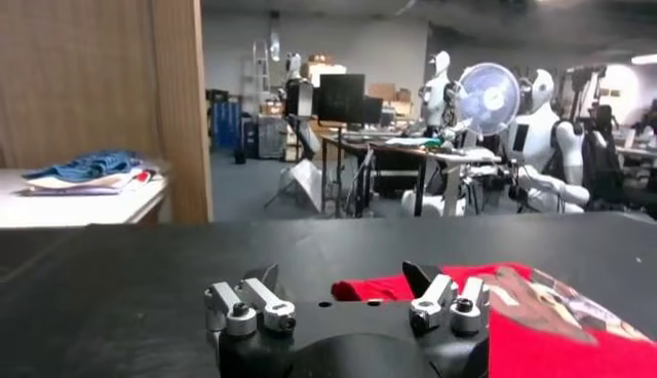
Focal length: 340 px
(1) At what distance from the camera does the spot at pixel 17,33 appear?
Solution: Roughly 109.1 cm
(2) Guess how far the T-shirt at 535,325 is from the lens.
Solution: Roughly 33.1 cm
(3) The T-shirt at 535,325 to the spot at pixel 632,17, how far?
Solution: Roughly 774.7 cm
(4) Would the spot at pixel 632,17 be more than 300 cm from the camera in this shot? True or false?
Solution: True
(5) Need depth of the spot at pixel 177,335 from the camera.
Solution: Roughly 33.3 cm
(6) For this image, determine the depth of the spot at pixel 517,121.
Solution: Roughly 199.5 cm
